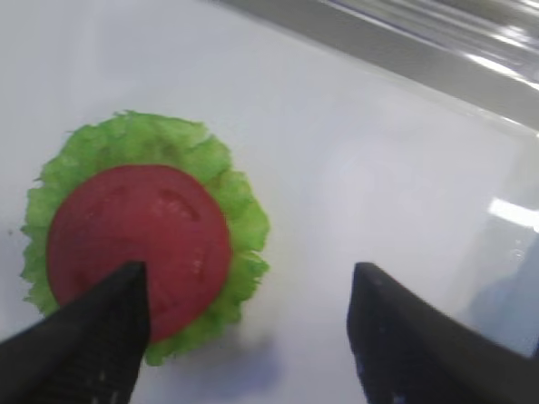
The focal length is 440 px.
which one closer to gripper, the bright-green frilly lettuce leaf or the thin red slice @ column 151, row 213?
the thin red slice
